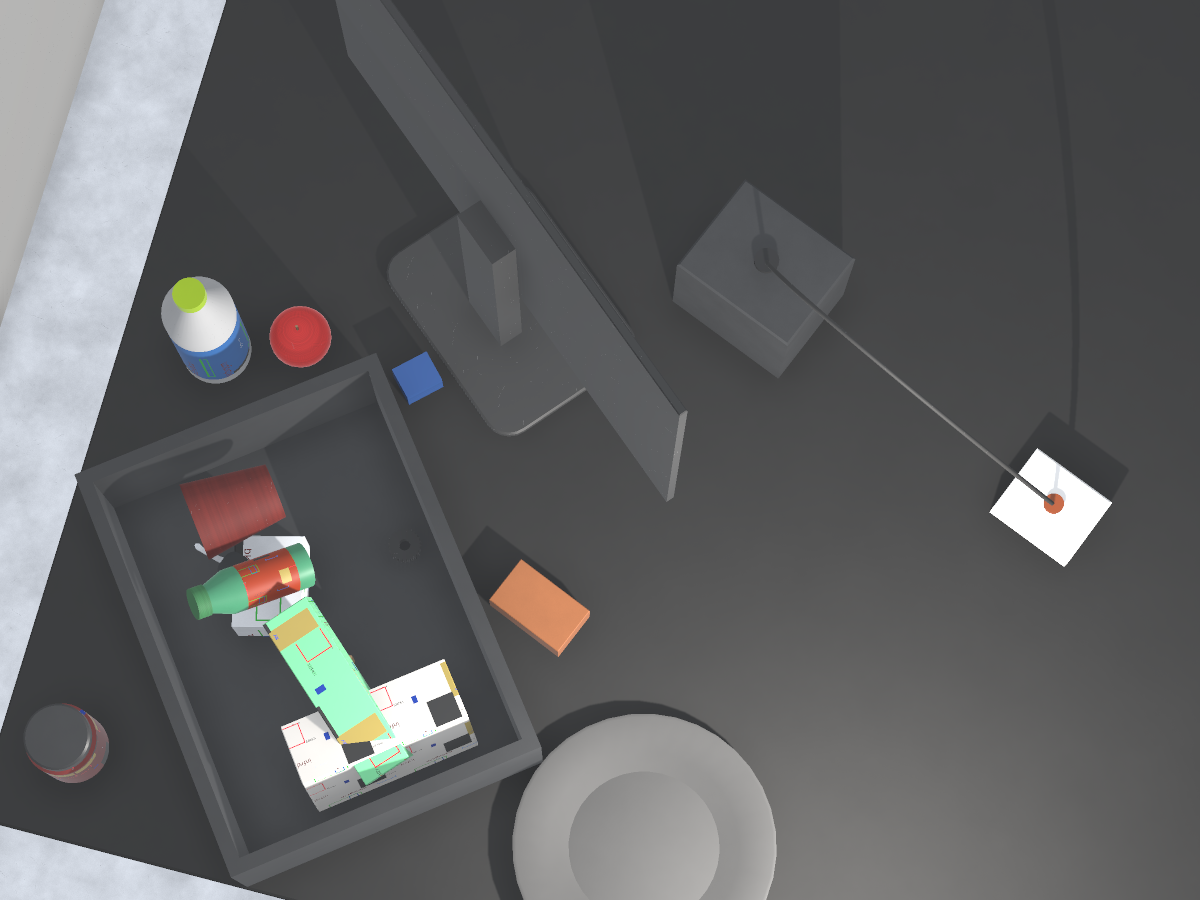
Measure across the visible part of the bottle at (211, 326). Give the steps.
True size: about 6.5 cm
Opposite edges: (175, 344), (238, 313)
Size in the image = sqrt((238 - 175)^2 + (344 - 313)^2) = 70 px
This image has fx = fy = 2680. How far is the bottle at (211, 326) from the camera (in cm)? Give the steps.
Distance from the camera = focal length * true size / size in the image = 2680 * 6.5 / 70 = 248.9 cm
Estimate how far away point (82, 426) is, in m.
3.223
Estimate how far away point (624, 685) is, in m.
2.551
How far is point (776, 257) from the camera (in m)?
2.516
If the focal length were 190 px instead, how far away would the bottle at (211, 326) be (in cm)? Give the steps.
Distance from the camera = focal length * true size / size in the image = 190 * 6.5 / 70 = 17.6 cm
